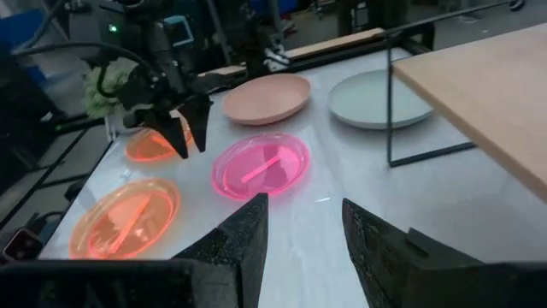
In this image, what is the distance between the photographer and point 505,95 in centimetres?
21.3

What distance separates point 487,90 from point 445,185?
0.492 ft

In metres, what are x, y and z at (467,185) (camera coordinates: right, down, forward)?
(0.231, 0.035, 0.332)

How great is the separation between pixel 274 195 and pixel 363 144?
163 millimetres

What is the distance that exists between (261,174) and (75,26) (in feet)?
0.99

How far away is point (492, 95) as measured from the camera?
217 mm

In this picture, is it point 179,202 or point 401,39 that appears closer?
point 179,202

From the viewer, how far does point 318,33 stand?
3468 millimetres

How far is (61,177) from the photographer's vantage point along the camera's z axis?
2359 mm

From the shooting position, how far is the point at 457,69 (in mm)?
258

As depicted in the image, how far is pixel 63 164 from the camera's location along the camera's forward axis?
2547 millimetres

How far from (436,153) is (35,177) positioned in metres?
3.14

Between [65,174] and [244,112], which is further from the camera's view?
[65,174]

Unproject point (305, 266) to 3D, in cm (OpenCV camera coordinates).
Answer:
(3.2, 11.8, 29.8)

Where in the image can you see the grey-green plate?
(381,97)

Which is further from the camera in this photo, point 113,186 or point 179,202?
point 113,186

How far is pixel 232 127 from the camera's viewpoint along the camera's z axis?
566 millimetres

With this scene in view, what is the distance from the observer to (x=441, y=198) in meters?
0.33
